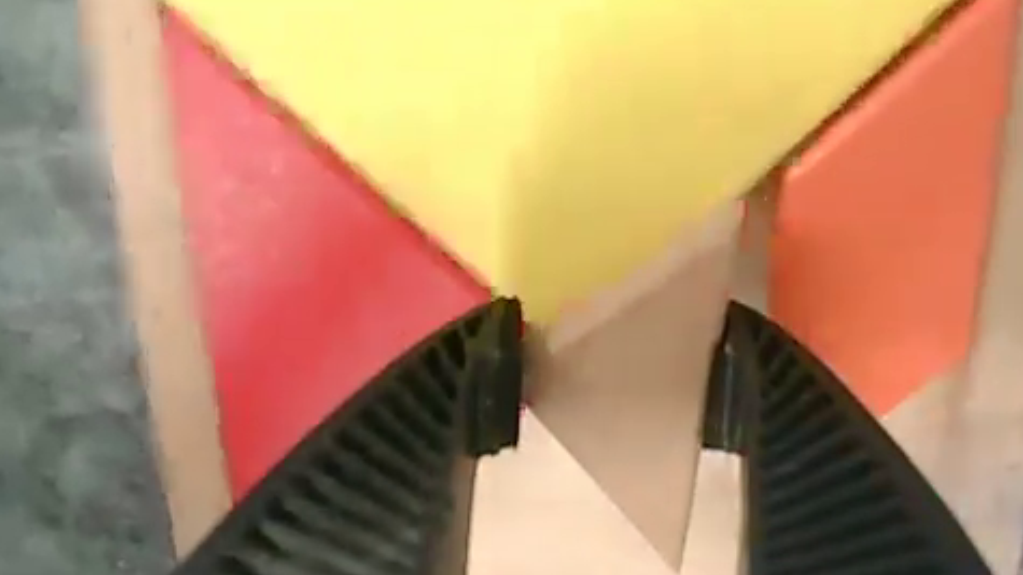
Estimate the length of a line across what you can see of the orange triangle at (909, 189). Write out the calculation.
Real span: about 2.7 cm
Opposite edges: (781, 170), (994, 202)
Span in the image = sqrt((994 - 781)^2 + (202 - 170)^2) = 215 px
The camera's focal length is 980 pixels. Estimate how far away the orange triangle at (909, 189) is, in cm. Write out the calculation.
Depth = focal length * real span / span in the image = 980 * 2.7 / 215 = 12.3 cm
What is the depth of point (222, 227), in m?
0.13
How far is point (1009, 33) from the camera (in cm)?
11.4
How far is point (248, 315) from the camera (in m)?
0.13
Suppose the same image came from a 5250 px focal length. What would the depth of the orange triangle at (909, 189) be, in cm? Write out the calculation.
Depth = focal length * real span / span in the image = 5250 * 2.7 / 215 = 65.9 cm
